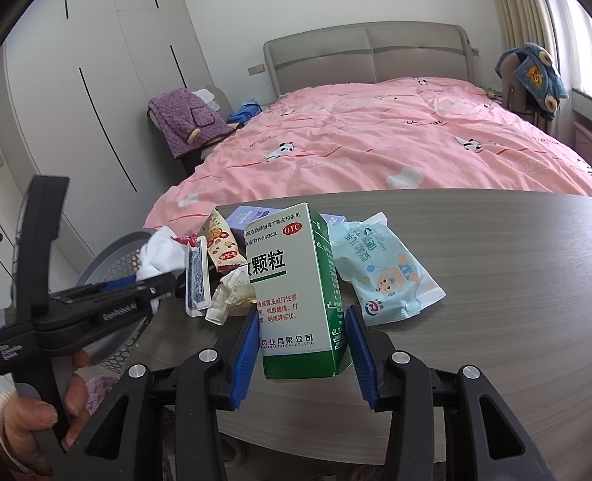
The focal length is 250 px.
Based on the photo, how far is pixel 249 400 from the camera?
162 millimetres

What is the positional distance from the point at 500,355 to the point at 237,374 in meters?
0.188

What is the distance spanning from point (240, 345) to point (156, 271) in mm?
160

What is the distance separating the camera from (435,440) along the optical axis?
0.327 ft

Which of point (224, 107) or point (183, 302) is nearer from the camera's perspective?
point (183, 302)

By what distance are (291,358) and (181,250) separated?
0.620 ft

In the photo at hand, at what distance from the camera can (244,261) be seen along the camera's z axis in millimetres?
241

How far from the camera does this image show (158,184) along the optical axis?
4.971 feet

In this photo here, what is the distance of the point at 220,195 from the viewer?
598 millimetres

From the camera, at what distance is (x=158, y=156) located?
1504 mm

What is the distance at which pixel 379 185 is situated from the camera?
465 millimetres

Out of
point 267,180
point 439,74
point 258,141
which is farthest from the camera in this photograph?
point 439,74

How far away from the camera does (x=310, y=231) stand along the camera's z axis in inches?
4.21

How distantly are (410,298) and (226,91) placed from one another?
2736mm

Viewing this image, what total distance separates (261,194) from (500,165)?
0.578m

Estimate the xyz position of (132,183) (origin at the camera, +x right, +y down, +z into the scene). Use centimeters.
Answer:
(-106.1, -37.8, 129.7)

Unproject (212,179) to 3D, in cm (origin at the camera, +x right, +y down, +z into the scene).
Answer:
(-26.6, -19.4, 73.0)

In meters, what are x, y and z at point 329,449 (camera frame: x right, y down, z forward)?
(0.021, 0.140, 0.119)

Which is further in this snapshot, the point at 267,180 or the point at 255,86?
the point at 255,86

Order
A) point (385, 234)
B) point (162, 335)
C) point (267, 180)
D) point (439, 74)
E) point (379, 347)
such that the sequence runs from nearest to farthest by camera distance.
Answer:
point (379, 347)
point (385, 234)
point (162, 335)
point (267, 180)
point (439, 74)

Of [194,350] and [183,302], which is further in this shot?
[183,302]

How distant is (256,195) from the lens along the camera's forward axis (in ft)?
1.868

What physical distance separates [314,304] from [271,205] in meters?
0.277
